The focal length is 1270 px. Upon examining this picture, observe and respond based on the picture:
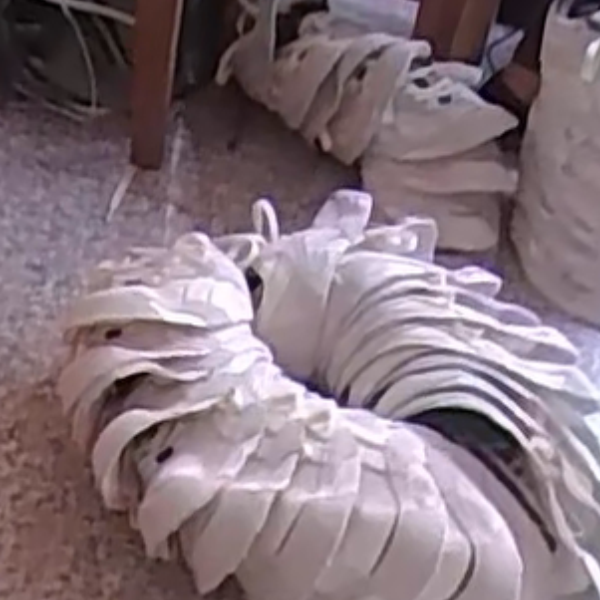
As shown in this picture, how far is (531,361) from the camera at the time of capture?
0.949m

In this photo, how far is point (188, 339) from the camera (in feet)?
2.847

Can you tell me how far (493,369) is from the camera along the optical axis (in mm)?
926

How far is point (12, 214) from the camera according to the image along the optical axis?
1.154 m

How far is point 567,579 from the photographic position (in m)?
0.874

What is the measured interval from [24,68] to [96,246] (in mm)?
225

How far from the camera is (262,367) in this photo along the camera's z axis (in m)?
0.885

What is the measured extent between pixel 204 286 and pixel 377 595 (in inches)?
9.77

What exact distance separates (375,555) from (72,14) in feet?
2.145

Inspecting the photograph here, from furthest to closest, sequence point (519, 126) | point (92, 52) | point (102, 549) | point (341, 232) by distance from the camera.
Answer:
point (92, 52)
point (519, 126)
point (341, 232)
point (102, 549)

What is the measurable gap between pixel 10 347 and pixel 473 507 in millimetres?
415

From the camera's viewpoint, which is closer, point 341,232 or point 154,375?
point 154,375

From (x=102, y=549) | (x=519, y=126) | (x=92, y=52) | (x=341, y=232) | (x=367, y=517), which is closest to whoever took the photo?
(x=367, y=517)

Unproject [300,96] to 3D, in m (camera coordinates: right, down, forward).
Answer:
(0.000, -0.201, 1.257)

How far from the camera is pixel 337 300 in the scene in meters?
0.948

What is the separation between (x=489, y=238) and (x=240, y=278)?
281mm

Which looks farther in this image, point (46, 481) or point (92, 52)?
point (92, 52)

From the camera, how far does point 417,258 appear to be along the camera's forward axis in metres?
0.989

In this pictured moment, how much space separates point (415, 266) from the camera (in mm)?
975

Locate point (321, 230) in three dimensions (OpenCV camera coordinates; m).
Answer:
(0.017, -0.055, 1.005)

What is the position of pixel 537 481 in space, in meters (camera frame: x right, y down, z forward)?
(0.155, 0.119, 0.848)

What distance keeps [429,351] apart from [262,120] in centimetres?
44.4
